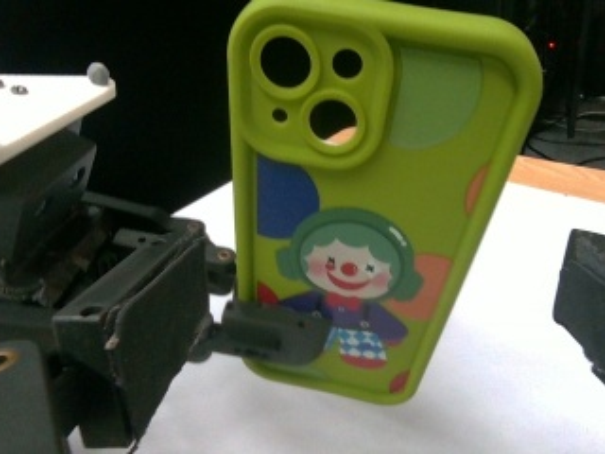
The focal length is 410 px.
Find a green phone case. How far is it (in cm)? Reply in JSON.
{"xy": [379, 190], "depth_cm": 11.8}
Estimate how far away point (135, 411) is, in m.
0.064
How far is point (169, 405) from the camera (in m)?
0.300
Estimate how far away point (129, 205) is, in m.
0.180
